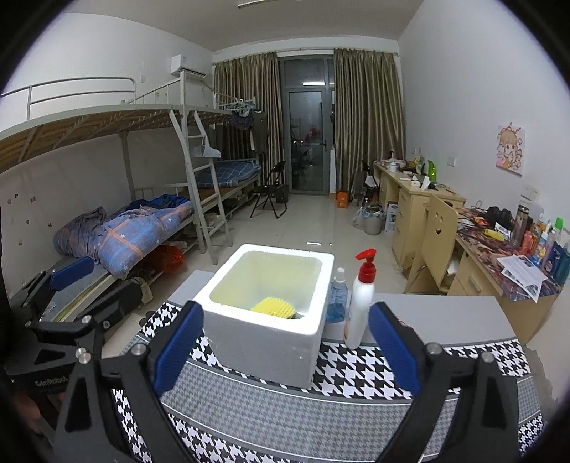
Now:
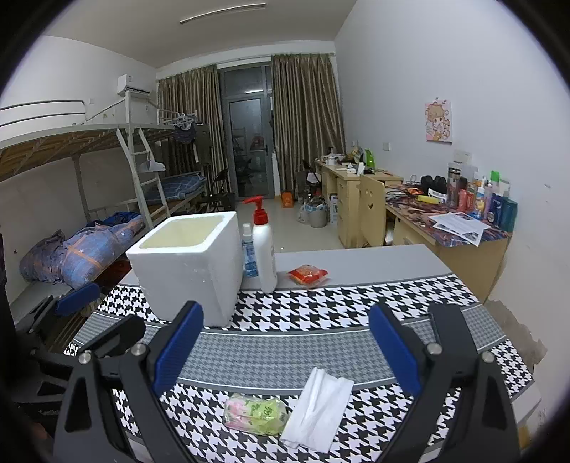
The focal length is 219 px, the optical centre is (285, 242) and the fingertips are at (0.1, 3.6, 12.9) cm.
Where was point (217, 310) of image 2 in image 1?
[304, 378]
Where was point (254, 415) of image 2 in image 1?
out of view
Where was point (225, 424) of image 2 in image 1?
out of view
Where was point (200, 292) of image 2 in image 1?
[291, 364]
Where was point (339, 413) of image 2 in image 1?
out of view
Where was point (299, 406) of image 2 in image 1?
out of view
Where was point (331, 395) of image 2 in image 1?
out of view
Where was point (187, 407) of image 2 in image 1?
out of view
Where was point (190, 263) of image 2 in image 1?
[289, 340]
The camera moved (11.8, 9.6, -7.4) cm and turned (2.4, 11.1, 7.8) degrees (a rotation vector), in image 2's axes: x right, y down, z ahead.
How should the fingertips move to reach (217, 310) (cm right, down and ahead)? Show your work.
Match in image 1: (304, 378)
Lens distortion: too large to triangulate
Estimated depth ≈ 35.0 cm
Right of the camera ≈ -11.7 cm
Down from the camera ≈ 11.7 cm
From the fingertips = (right, down, depth) − fingertips = (-11.7, 11.7, 35.0) − (0.1, 3.6, 12.9) = (-11.8, 8.1, 22.1) cm
If I closed now, would that point be between the fingertips? no
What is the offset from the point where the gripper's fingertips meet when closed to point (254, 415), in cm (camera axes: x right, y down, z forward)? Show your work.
Match in image 1: out of view, so can't triangulate
Estimated depth ≈ 19.8 cm
Right of the camera ≈ -3.7 cm
Down from the camera ≈ 20.5 cm
From the fingertips = (right, down, depth) − fingertips = (-3.7, 20.5, 19.8) − (0.1, 3.6, 12.9) = (-3.8, 16.9, 6.9) cm
If I closed now, would that point be between the fingertips? no
